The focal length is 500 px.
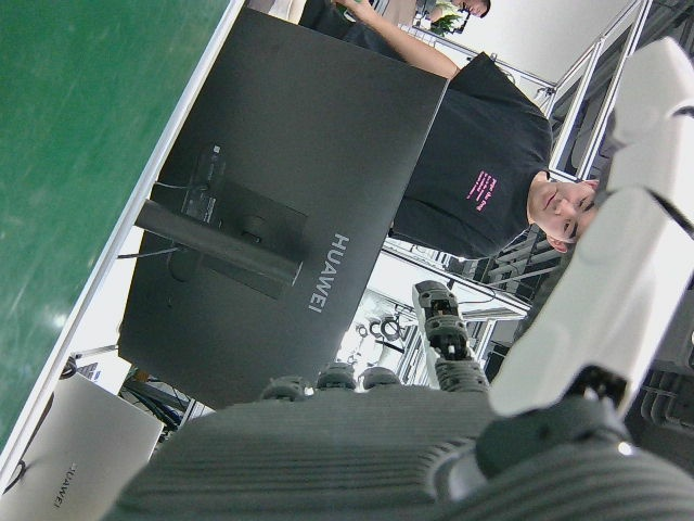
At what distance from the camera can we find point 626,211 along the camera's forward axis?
81 millimetres

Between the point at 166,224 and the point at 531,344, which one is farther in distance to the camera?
the point at 166,224

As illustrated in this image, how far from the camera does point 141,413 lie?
2.518 feet

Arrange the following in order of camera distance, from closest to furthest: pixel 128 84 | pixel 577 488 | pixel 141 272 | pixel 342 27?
1. pixel 577 488
2. pixel 128 84
3. pixel 141 272
4. pixel 342 27

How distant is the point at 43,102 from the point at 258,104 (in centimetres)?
47.7

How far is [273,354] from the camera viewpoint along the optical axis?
0.69 meters

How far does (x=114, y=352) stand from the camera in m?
0.99

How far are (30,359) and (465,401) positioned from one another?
22.3cm

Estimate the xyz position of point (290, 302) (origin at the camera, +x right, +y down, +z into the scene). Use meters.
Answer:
(-0.077, 0.050, 0.665)

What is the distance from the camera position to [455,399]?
0.321 ft

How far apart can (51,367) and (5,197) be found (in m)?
0.11

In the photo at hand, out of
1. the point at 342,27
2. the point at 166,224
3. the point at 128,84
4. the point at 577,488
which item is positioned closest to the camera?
the point at 577,488

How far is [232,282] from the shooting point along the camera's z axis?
68.2 cm

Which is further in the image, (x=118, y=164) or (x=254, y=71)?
(x=254, y=71)

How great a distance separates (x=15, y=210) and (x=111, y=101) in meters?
0.06

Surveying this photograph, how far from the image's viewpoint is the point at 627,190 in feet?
0.27

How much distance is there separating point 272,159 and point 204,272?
0.608 ft

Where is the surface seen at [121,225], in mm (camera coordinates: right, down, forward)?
(-121, -21, 270)

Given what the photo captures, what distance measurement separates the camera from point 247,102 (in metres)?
0.64

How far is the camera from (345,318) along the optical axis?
0.65m

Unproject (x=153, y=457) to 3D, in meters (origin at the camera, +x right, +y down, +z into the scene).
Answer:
(-0.033, 0.033, 0.085)

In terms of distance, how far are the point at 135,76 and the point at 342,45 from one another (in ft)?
1.39

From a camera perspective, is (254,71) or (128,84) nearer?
(128,84)
